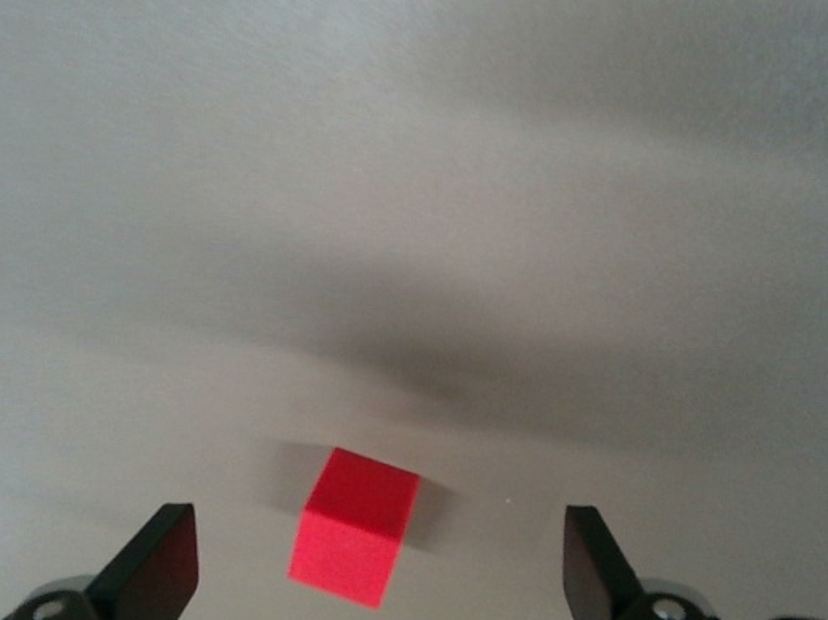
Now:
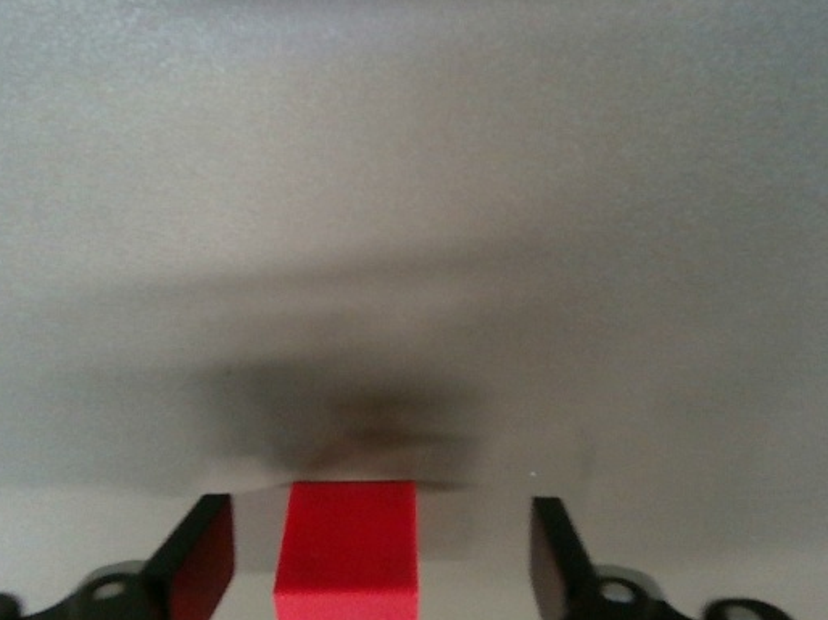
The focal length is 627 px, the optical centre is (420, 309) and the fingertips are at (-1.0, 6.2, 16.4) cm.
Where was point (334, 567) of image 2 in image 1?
[347, 505]
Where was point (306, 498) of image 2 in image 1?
[342, 459]
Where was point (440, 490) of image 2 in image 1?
[435, 489]
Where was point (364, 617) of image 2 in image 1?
[358, 551]
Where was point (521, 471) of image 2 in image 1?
[501, 495]
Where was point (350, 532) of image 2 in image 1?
[365, 488]
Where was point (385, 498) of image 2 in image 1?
[396, 479]
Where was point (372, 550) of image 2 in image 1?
[376, 507]
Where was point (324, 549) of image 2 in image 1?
[345, 494]
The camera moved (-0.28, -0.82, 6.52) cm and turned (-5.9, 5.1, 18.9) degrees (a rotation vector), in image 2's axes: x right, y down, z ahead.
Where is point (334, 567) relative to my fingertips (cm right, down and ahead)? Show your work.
In image 1: (347, 505)
Lens distortion: small
With the camera's turn undone = (347, 505) rotated by (5.9, -5.1, -18.9) degrees = (350, 460)
Parallax in y = 460 - 567 = -107 px
Pixels from centre = 460 - 309 = 151 px
Depth = (focal length · move down - pixels from centre · move ahead) / parallax = (627 · (-0.82) - 151 · 6.52) / (-107) = (-514.14 - 984.52) / (-107) = -1498.66 / (-107) = 14.0 cm
Right of the camera = (x - centre x) · depth / focal length = (334 - 420) · 14.0 / 627 = -1.9 cm
Down from the camera = (y - centre y) · depth / focal length = (567 - 309) · 14.0 / 627 = 5.8 cm
Offset = (right, down, depth) - fingertips = (-1.9, 5.8, 14.0) - (-1.0, 6.2, 16.4) = (-0.9, -0.4, -2.4) cm
Between the fingers? yes
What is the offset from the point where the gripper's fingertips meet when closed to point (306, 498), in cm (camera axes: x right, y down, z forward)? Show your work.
In image 1: (342, 459)
Lens distortion: small
With the camera's turn undone = (342, 459) rotated by (5.9, -5.1, -18.9) degrees = (330, 421)
Parallax in y = 421 - 498 = -77 px
Pixels from centre = 421 - 309 = 112 px
Depth = (focal length · move down - pixels from centre · move ahead) / parallax = (627 · (-0.82) - 112 · 6.52) / (-77) = (-514.14 - 730.24) / (-77) = -1244.38 / (-77) = 16.2 cm
Right of the camera = (x - centre x) · depth / focal length = (306 - 420) · 16.2 / 627 = -2.9 cm
Down from the camera = (y - centre y) · depth / focal length = (498 - 309) · 16.2 / 627 = 4.9 cm
Offset = (right, down, depth) - fingertips = (-2.9, 4.9, 16.2) - (-1.0, 6.2, 16.4) = (-1.9, -1.3, -0.2) cm
Between the fingers? maybe
